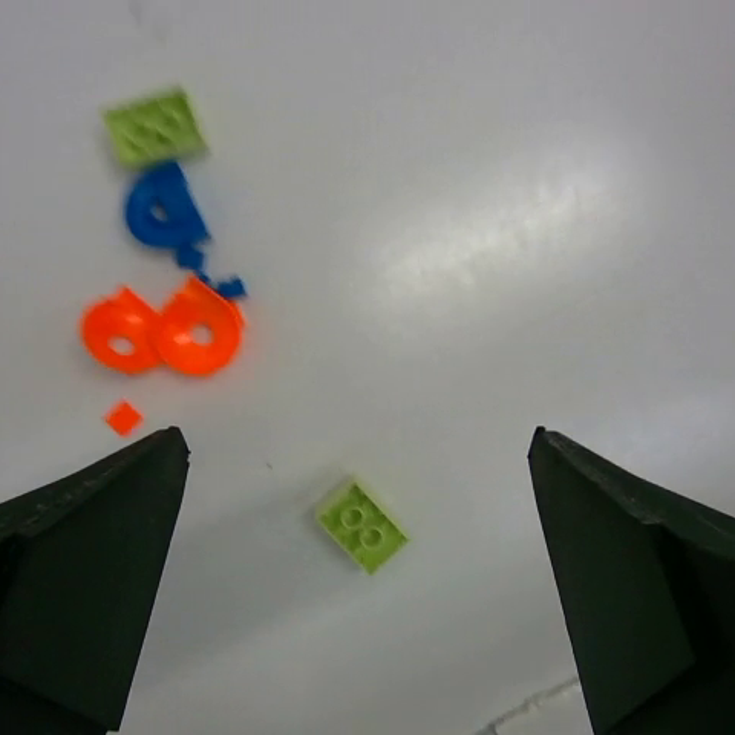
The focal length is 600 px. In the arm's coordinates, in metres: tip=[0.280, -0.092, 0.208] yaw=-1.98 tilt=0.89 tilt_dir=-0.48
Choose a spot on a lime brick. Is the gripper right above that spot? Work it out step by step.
Lime brick: pixel (363, 525)
Going straight down, the gripper lands at: (341, 403)
Gap right in the image: about 0.012 m
Gap up in the image: about -0.070 m
Image right, in the arm's axes = (cos(yaw), sin(yaw)) = (cos(-1.98), sin(-1.98)) = (-0.398, -0.917)
Image up, in the arm's axes = (-sin(yaw), cos(yaw)) = (0.917, -0.398)
Move = gap right * image right + gap up * image up = 0.012 * (-0.398, -0.917) + (-0.070) * (0.917, -0.398) = (-0.069, 0.017) m
Goal = tip + move = (0.280, -0.092) + (-0.069, 0.017) = (0.211, -0.075) m
Length of the move = sqrt((-0.069)^2 + 0.017^2) = 0.071 m
Lined up (within 0.02 m)? 0.071 >= 0.02, so no
